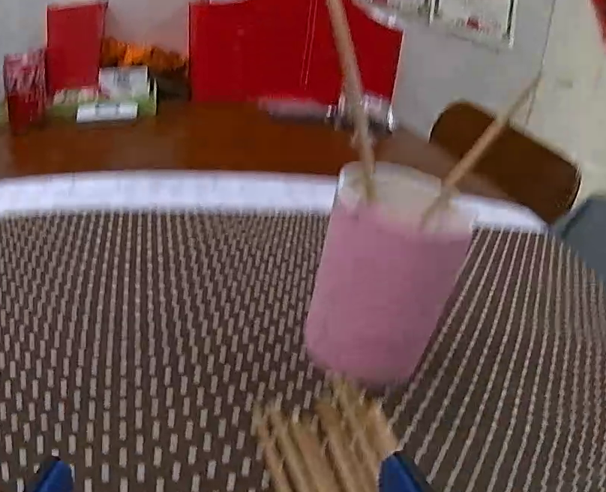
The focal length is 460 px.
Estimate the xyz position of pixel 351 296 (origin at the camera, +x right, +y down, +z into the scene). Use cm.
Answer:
(2.7, 2.7, 25.2)

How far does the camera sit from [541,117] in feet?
4.58

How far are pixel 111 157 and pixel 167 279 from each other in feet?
0.92

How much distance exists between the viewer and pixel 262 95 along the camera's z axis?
87.7 cm

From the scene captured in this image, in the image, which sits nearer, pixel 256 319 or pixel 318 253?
pixel 256 319

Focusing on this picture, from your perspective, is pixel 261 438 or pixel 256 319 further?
pixel 256 319

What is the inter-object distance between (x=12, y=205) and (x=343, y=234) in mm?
341

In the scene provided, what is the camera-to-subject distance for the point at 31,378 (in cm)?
22.4

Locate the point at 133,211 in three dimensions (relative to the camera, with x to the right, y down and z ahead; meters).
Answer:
(-0.156, -0.035, 0.411)

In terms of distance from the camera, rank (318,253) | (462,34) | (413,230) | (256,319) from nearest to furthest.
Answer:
(413,230)
(256,319)
(318,253)
(462,34)

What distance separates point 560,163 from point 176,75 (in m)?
0.75

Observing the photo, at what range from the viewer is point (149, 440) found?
0.683 ft

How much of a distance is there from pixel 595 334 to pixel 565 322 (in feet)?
0.13

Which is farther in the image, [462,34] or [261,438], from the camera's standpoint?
[462,34]

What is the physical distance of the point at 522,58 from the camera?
1.20 m

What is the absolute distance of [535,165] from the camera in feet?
2.69

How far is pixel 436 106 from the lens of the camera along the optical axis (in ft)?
3.98

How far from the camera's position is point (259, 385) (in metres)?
0.25

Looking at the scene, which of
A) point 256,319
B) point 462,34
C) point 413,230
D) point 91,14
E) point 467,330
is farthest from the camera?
point 462,34

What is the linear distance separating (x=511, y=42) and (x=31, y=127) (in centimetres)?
123.1

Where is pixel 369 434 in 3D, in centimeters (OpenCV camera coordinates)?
(3.9, 10.2, 23.9)

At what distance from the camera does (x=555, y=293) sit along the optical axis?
43.5cm

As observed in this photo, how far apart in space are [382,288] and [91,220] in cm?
27.7
